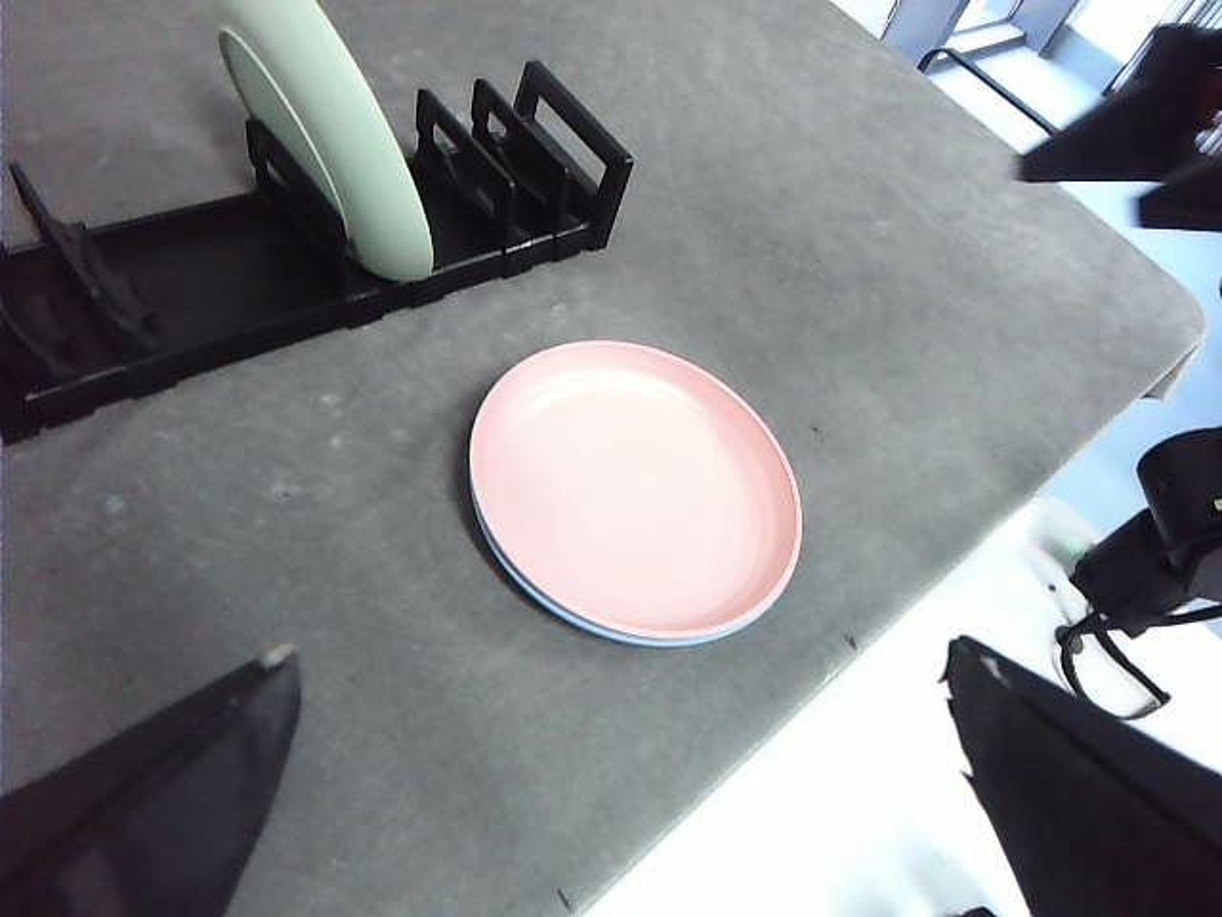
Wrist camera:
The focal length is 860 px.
Between the pink plate at pixel (634, 488) and the green plate at pixel (327, 134), the one lying at greater depth is the pink plate.
For the pink plate at pixel (634, 488), the width is 0.201 m.
Measured in 3D, the distance from the pink plate at pixel (634, 488) to the rack at pixel (174, 287) is 0.298 m.
